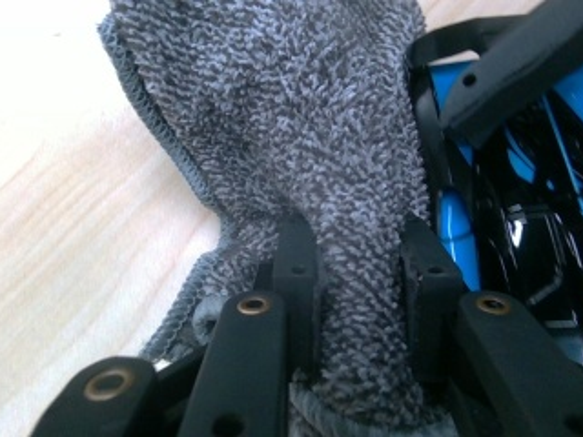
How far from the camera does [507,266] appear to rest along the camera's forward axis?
0.298ft

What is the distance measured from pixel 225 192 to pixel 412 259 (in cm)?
4.8

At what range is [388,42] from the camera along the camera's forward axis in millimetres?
97

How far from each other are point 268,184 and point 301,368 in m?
0.042

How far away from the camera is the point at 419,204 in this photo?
0.321 feet

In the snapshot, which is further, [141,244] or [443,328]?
[141,244]

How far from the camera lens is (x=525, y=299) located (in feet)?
0.287

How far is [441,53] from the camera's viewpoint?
0.367ft

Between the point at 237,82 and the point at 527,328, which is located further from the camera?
the point at 237,82

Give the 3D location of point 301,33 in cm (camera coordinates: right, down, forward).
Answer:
(0.2, -3.8, 8.2)

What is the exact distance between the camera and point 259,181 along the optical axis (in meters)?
0.095

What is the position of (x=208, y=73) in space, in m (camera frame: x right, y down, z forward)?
(-0.017, -0.031, 0.085)

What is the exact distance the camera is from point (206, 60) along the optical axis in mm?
85

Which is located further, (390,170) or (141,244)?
(141,244)

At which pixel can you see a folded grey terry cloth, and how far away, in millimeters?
(292,117), 84 millimeters

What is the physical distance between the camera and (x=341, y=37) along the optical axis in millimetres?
84

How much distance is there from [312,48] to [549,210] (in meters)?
0.067

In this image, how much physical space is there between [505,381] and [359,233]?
0.037 metres
